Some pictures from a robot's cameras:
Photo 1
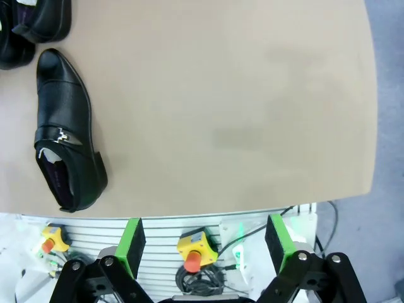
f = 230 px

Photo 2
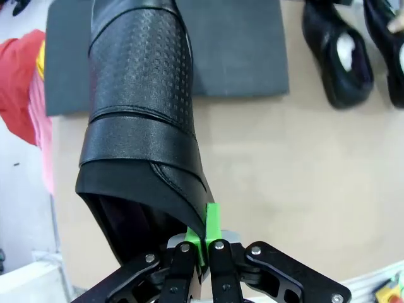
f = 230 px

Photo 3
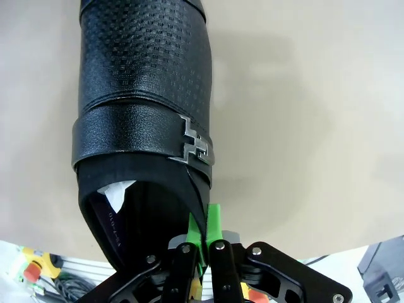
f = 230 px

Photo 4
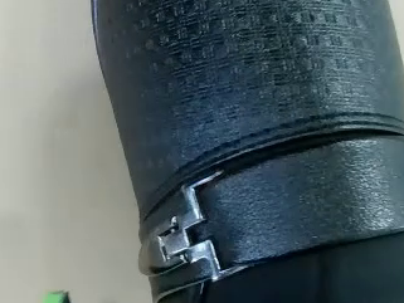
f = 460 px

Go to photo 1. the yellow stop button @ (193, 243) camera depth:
0.511 m
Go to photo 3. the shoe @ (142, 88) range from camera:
0.103 m
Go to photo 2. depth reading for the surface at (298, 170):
0.379 m
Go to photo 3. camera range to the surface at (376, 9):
0.138 m
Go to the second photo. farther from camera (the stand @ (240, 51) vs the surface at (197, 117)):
The surface at (197, 117)
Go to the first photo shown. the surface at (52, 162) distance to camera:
0.309 m
